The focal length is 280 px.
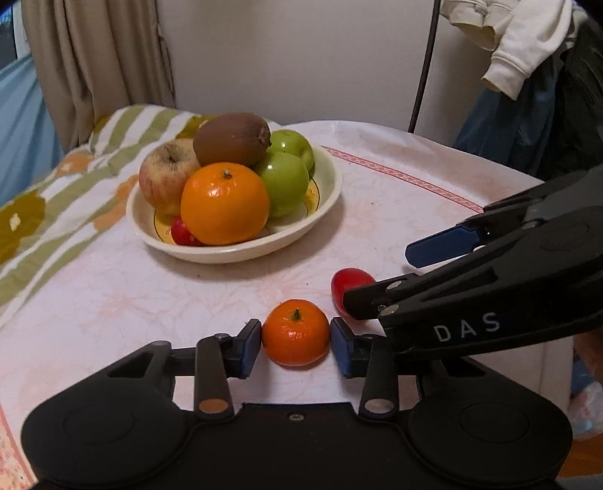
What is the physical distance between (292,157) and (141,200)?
14.7cm

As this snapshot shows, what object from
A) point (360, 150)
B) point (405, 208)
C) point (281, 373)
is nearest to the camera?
point (281, 373)

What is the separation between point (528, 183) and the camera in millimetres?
215

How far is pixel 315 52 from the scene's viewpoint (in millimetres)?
743

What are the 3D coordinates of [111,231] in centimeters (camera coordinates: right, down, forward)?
(-19.3, -3.1, 24.7)

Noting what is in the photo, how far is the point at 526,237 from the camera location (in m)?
0.071

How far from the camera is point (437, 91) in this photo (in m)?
0.634

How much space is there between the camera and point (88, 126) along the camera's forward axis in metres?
0.829

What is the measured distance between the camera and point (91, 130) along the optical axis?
85.2 centimetres

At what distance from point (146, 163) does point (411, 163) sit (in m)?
0.293

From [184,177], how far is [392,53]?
78.7cm

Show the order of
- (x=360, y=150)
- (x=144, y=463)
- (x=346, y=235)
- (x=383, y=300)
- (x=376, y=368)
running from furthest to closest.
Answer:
(x=360, y=150) > (x=346, y=235) > (x=383, y=300) > (x=376, y=368) > (x=144, y=463)

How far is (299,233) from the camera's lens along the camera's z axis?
198 mm

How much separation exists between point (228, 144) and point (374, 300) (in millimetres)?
143

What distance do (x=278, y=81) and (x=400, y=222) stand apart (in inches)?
36.03

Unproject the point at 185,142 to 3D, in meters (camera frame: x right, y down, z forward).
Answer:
(-0.099, -0.106, 0.222)

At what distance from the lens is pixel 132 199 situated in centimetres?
22.1

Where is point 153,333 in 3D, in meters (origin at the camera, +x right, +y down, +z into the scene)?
(-0.098, 0.049, 0.172)

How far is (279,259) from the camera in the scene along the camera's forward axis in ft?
0.710

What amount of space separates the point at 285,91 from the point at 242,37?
296mm

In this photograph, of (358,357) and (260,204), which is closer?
(358,357)

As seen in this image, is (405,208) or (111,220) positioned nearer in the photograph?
(405,208)

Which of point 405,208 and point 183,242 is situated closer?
point 183,242
